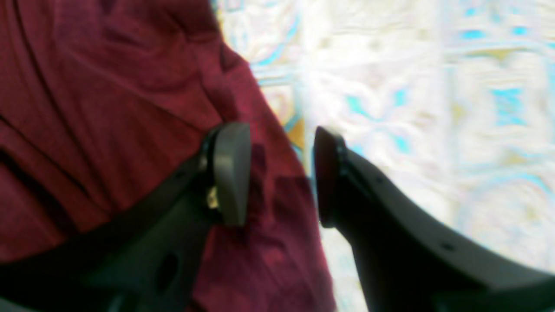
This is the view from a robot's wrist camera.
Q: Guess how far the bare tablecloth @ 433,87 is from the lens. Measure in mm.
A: 164 millimeters.
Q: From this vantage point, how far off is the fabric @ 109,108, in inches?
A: 6.2 inches.
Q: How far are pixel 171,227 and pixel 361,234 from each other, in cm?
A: 5.9 centimeters.
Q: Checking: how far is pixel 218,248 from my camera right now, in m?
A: 0.154 meters.
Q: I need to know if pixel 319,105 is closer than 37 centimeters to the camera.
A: Yes.
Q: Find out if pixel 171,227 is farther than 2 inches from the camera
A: Yes.
